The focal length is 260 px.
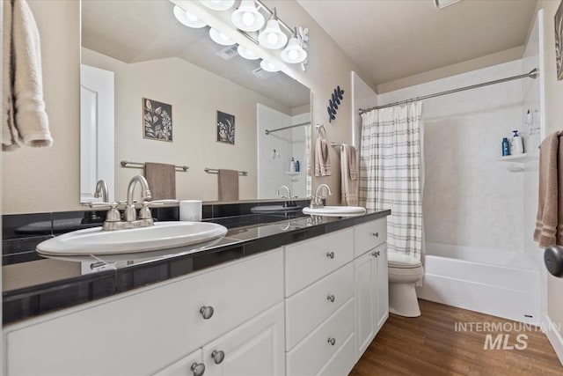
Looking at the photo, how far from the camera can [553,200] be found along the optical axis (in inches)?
49.3

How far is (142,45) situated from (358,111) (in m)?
2.29

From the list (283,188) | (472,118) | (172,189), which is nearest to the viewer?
(172,189)

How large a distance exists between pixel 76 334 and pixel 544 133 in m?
2.68

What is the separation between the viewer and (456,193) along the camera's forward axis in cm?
296

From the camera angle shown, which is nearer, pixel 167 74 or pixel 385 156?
pixel 167 74

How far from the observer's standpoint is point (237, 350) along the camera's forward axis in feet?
2.37

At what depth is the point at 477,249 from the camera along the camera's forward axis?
2.81 m

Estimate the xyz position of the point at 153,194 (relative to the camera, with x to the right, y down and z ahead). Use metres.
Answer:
(-0.55, 0.03, 1.10)

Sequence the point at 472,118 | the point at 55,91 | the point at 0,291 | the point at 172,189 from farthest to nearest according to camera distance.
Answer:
the point at 472,118, the point at 172,189, the point at 55,91, the point at 0,291

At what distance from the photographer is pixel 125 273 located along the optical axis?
492mm

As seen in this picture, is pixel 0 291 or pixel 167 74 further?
pixel 167 74

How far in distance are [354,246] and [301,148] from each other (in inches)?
35.5

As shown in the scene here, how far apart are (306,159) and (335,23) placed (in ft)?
4.10

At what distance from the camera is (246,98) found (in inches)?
61.6

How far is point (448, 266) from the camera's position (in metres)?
2.36

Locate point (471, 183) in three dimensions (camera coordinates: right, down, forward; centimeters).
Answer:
(213, -5, 288)

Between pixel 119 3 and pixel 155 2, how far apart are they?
161 millimetres

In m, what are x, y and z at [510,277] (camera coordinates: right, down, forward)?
(1.84, 0.72, 2.06)

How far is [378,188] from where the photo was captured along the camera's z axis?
276 centimetres

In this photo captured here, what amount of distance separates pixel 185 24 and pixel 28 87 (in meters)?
0.98

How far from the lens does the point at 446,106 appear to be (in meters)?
3.02

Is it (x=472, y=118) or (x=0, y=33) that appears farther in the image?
(x=472, y=118)
